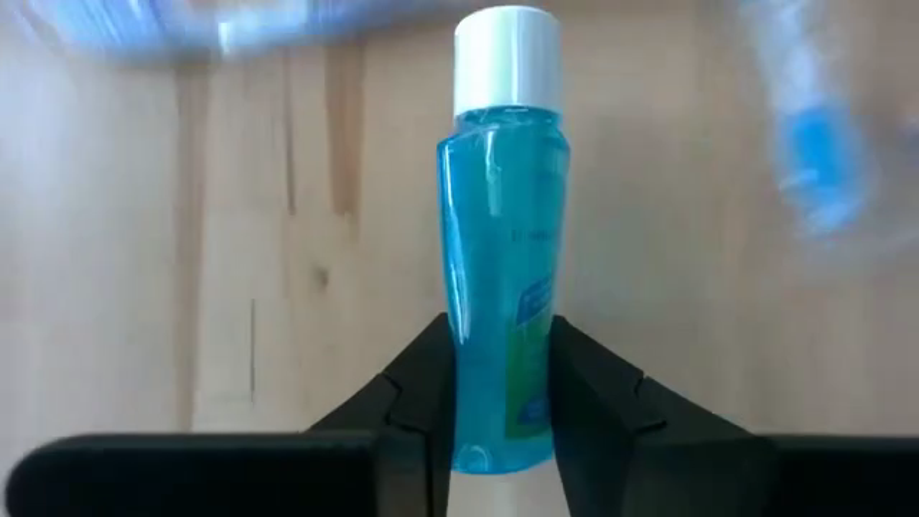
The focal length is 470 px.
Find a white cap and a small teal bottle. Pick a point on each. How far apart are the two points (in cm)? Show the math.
White cap: at (506, 36), depth ≈ 8.7 cm
Small teal bottle: at (503, 157), depth ≈ 8.5 cm
Offset in the image plane ≈ 2.3 cm
Depth offset = 8.7 - 8.5 = 0.2 cm
Distance = √(offset in the image plane² + depth offset²) = √(2.3² + 0.2²) = 2.3 cm
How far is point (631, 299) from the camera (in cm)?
12.6
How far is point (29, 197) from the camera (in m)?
0.13
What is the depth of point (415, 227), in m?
0.13
